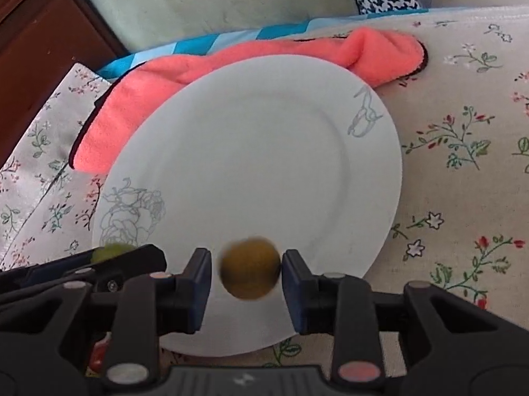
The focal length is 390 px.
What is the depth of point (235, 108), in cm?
27.6
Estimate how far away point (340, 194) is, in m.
0.20
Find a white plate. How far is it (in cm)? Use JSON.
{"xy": [284, 150], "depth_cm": 23.9}
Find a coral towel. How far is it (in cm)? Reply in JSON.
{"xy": [381, 57], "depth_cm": 24.2}
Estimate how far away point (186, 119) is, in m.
0.29
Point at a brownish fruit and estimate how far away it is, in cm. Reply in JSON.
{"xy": [249, 267], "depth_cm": 13.3}
